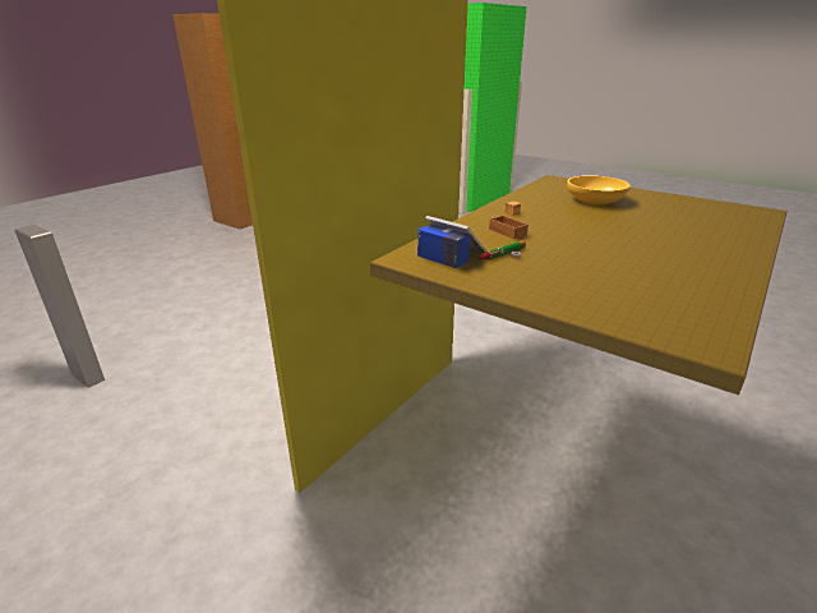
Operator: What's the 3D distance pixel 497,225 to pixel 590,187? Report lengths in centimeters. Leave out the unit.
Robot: 41
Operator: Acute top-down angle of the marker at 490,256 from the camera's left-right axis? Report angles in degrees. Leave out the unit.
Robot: 37
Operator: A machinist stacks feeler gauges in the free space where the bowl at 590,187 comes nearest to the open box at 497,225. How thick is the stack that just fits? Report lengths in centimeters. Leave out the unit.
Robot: 25
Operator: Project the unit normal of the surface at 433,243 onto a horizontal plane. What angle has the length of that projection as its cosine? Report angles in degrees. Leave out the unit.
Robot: 0
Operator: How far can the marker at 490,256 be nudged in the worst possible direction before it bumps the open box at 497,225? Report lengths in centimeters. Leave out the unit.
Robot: 4
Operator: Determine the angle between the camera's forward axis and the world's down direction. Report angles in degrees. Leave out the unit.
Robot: 62
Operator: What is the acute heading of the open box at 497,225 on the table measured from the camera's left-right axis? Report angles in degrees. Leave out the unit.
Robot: 55
